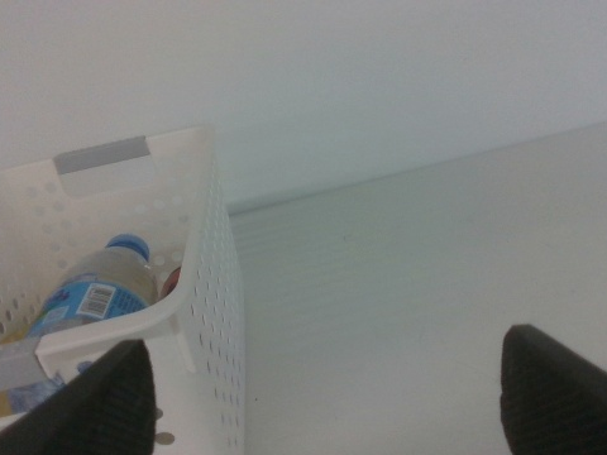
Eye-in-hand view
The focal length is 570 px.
[INFO] point (521, 142) depth estimate: 67 centimeters
[INFO] depth to point (272, 51): 59 centimeters
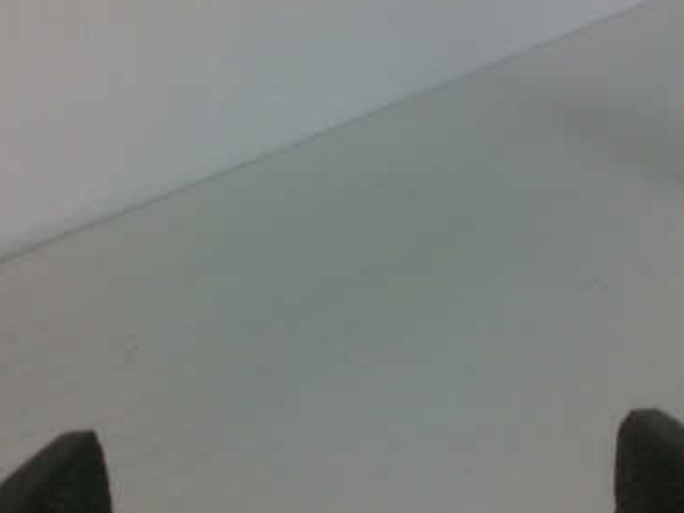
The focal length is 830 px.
[INFO] point (67, 331) depth estimate: 53 centimeters
[INFO] depth to point (241, 317): 52 centimeters
